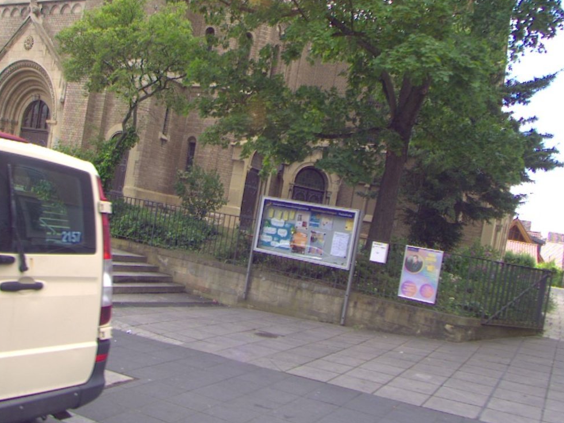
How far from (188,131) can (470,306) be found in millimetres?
13047

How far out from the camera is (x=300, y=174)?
2967cm

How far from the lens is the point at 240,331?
8.49m

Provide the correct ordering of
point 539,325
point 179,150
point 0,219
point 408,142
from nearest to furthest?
point 0,219
point 539,325
point 408,142
point 179,150

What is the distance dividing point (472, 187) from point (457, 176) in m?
0.89

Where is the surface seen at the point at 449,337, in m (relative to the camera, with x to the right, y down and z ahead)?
(2.75, 2.02, 9.59)

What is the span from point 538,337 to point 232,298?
569cm

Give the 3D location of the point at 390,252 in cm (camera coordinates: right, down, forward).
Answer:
(229, 85, 1234)

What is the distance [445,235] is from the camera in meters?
22.7

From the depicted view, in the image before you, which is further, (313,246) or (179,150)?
(179,150)

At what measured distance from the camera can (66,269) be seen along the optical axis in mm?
3170

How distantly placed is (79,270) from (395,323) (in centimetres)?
761

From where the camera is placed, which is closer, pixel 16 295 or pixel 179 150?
pixel 16 295

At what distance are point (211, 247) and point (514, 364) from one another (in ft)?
22.5

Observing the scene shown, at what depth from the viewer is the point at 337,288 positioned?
10.7 meters

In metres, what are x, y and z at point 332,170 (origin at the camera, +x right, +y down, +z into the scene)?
(0.85, -0.66, 9.96)

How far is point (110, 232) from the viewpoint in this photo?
349 centimetres

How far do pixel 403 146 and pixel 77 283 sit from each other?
962cm

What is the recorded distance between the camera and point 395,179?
42.3ft

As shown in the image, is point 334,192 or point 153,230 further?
point 334,192

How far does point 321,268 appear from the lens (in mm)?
11699

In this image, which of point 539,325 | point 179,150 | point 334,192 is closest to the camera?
point 539,325

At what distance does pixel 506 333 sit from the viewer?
400 inches
